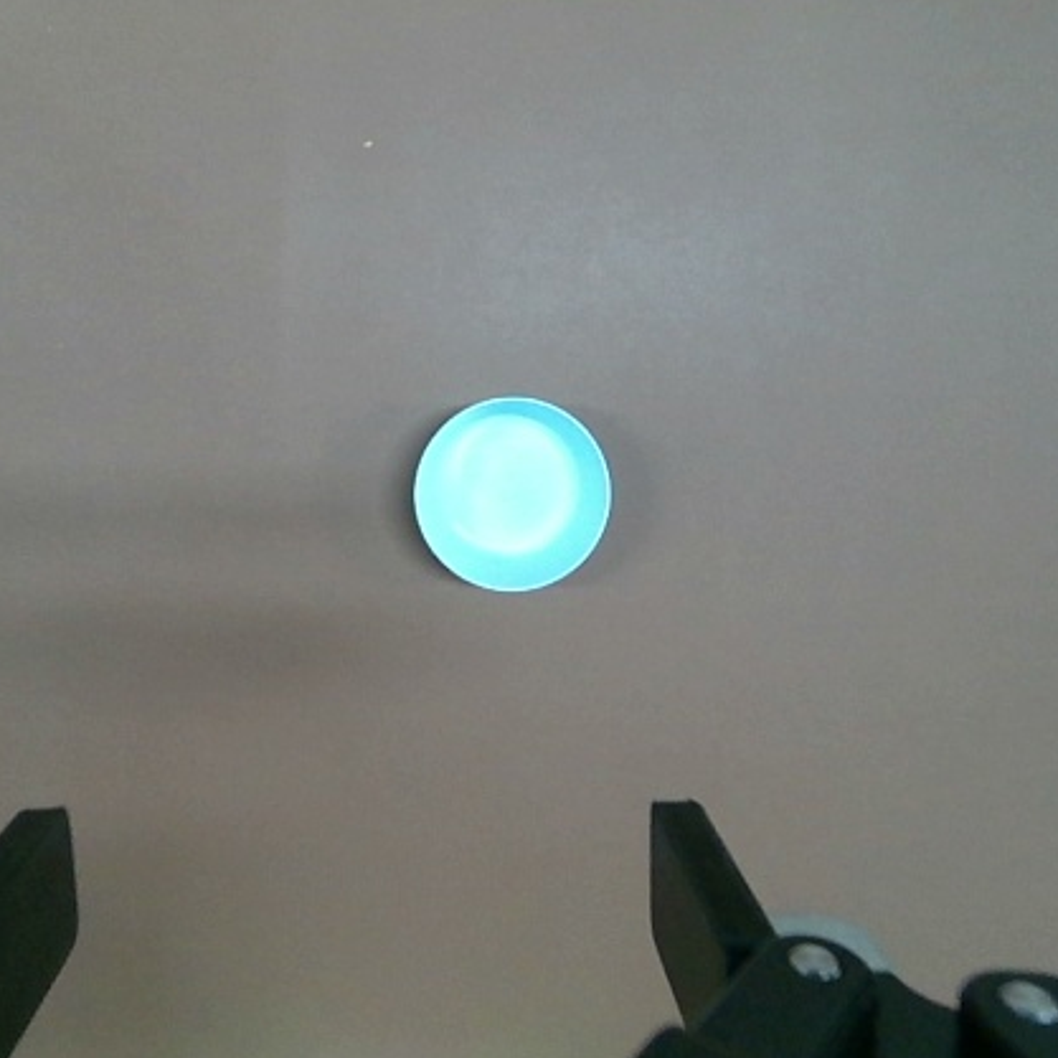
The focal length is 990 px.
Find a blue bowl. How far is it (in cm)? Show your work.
Position in the image: (513, 485)
Opposite edges: (414, 496), (610, 496)
Span in the image = 610 - 414 = 196 px
True span ≈ 12.2 cm
Distance from the camera = focal length · true span / span in the image = 990 · 12.2 / 196 = 61.6 cm
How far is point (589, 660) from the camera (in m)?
0.659
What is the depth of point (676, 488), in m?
0.648
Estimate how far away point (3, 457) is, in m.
0.647
